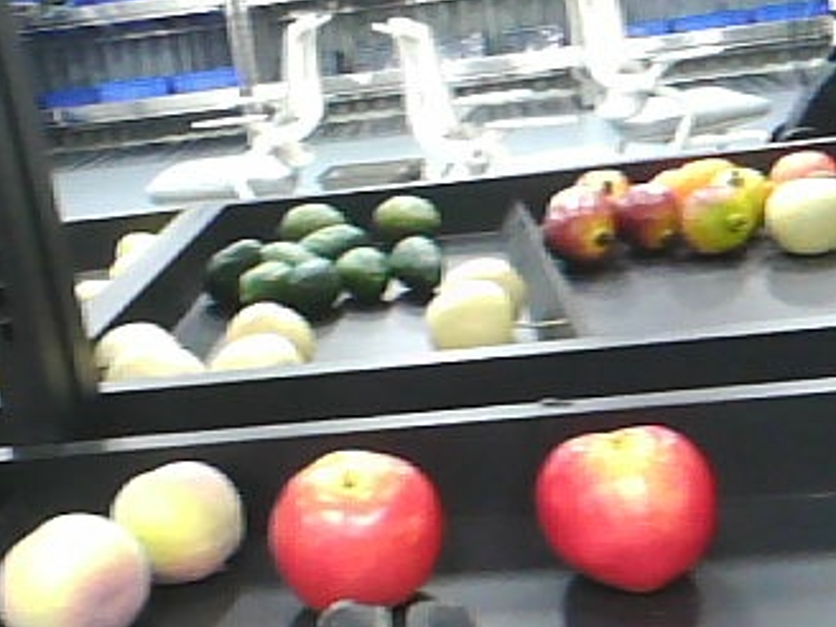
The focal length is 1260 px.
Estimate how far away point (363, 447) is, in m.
0.819
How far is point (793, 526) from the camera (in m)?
0.766
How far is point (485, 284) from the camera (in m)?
1.068
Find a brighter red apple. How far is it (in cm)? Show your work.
Location: (630, 493)
Edges: (536, 507), (714, 507)
Span in pixels = 714 - 536 = 178 px
Real span ≈ 9.9 cm
Distance = focal length * real span / span in pixels = 1260 * 9.9 / 178 = 70.1 cm
